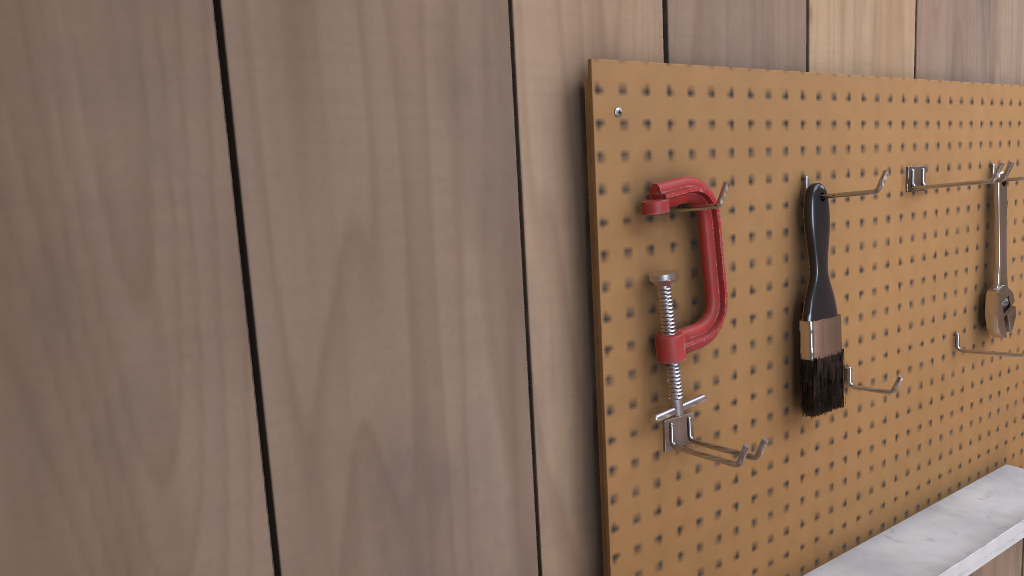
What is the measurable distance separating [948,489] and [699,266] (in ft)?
1.833

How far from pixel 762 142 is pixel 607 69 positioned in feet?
0.633

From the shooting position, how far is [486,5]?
0.524m

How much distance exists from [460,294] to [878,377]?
1.750 feet

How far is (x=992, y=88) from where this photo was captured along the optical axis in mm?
896

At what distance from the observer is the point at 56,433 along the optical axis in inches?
15.73

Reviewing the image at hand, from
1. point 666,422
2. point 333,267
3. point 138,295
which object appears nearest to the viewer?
point 138,295

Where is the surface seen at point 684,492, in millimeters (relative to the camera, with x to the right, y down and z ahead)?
(154, 182, 649)

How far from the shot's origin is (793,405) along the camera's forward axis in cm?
72.7

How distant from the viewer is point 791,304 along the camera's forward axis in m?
0.711

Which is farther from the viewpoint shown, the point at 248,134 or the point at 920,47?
the point at 920,47

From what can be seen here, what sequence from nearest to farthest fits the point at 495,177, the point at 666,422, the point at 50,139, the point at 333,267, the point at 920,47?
the point at 50,139 → the point at 333,267 → the point at 495,177 → the point at 666,422 → the point at 920,47

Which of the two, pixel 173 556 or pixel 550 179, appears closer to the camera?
pixel 173 556

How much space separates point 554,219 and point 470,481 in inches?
8.37

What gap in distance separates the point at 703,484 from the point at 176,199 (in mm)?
497

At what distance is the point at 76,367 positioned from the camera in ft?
1.319

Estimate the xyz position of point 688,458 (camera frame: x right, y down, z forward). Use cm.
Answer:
(15.7, 15.2, 64.8)

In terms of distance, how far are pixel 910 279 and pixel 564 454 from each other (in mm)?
492

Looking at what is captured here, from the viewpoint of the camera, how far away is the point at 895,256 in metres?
0.807

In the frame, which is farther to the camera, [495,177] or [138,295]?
[495,177]

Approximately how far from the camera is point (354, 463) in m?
0.498

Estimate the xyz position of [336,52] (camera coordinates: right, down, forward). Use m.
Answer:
(-0.113, -0.151, 0.466)

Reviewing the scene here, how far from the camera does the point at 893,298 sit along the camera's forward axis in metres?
0.813
